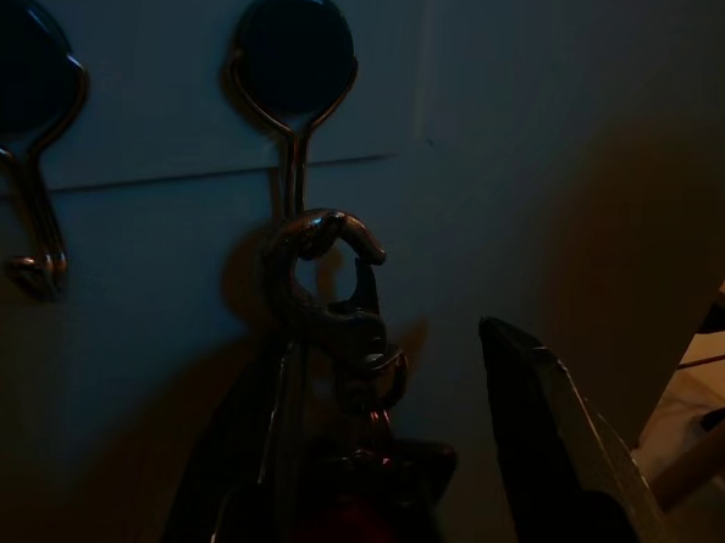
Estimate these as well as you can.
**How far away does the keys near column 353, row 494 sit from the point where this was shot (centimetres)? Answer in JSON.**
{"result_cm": 10.9}

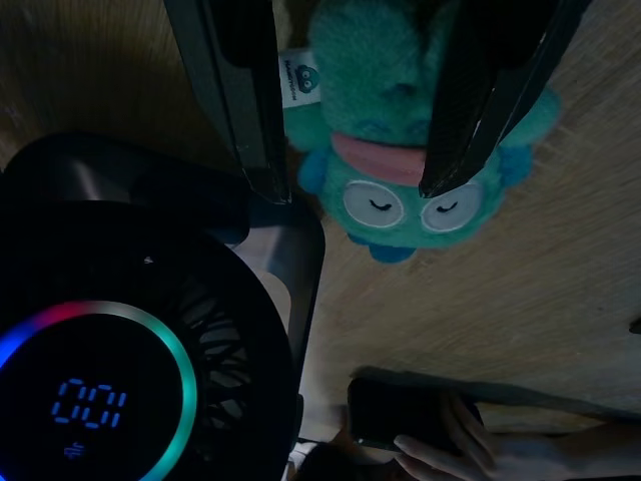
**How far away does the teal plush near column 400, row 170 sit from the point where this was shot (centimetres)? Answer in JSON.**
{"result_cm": 12.4}

